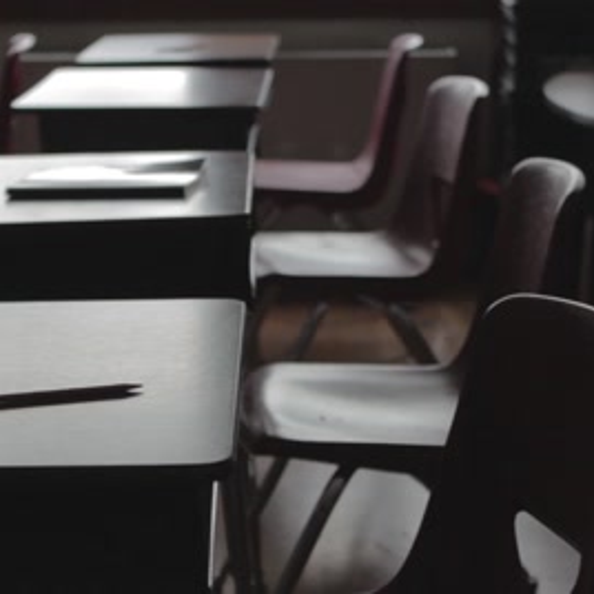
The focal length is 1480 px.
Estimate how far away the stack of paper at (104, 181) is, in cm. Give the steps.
Endpoints: (6, 190), (201, 178)
Actual span ≈ 30.9 cm
Apparent span = √((201 − 6)² + (190 − 178)²) = 195 px
Distance from the camera = focal length × actual span ÷ apparent span = 1480 × 30.9 ÷ 195 = 234.5 cm
